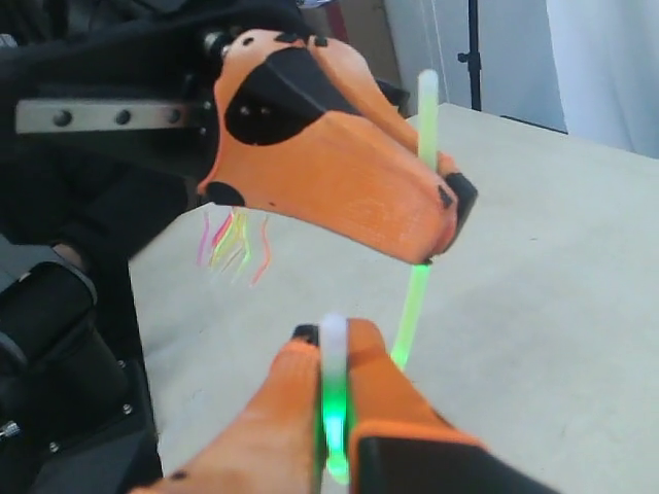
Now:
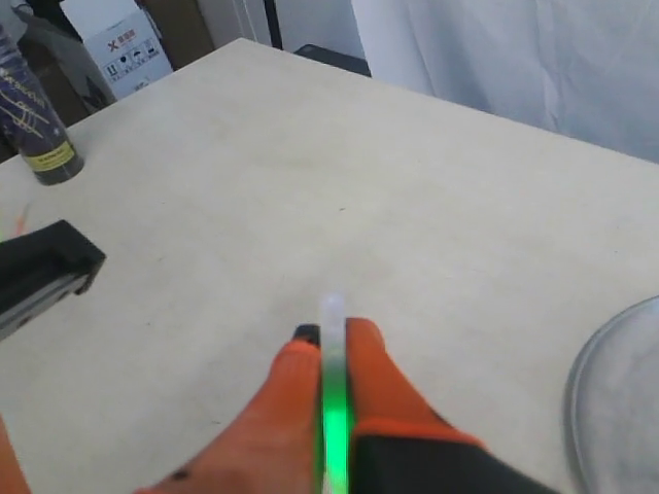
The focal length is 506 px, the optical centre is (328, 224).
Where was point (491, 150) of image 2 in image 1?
out of view
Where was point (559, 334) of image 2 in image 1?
out of view
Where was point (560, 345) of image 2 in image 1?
out of view
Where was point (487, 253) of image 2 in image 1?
out of view
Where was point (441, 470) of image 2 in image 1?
on the gripper
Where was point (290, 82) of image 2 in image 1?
[488, 138]
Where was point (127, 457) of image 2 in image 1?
hidden
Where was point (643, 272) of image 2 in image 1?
out of view
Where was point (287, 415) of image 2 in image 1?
on the gripper
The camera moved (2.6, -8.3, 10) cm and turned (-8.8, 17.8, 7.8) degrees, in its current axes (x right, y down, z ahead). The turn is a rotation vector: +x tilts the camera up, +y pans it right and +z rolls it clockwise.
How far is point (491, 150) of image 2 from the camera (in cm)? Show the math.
Match in image 1: out of view, so can't triangulate
Estimated depth ≈ 58.0 cm
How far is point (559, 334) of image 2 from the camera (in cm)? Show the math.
Match in image 1: out of view, so can't triangulate
Estimated depth ≈ 40.8 cm
